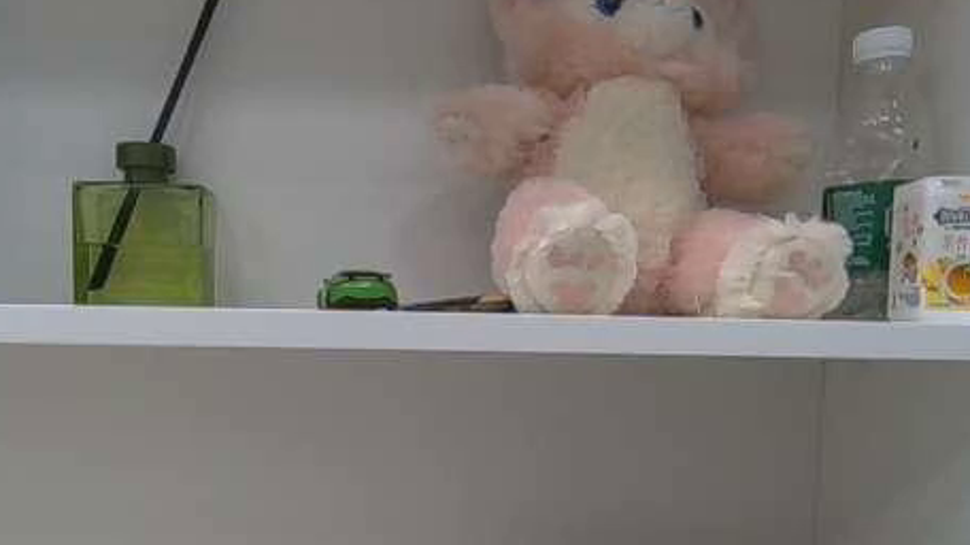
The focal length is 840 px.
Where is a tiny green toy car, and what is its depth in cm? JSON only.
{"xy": [354, 286], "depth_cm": 36.1}
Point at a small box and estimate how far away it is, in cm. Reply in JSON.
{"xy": [949, 216], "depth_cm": 44.1}
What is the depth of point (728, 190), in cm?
53.9
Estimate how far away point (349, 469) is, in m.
0.635
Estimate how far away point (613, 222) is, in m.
0.401
